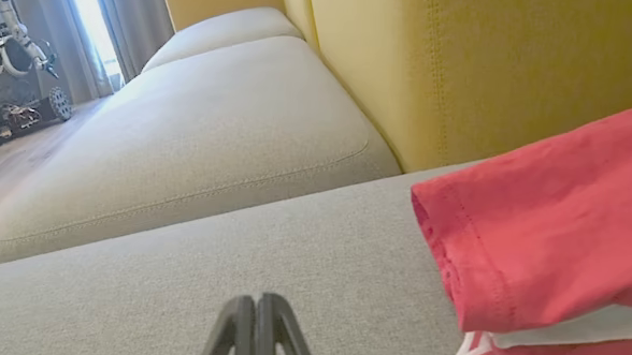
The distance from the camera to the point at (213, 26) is 89.9 in.
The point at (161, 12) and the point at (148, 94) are 106.3 in apart.
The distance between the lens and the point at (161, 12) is 141.2 in.
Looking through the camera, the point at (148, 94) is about 44.4 in away.
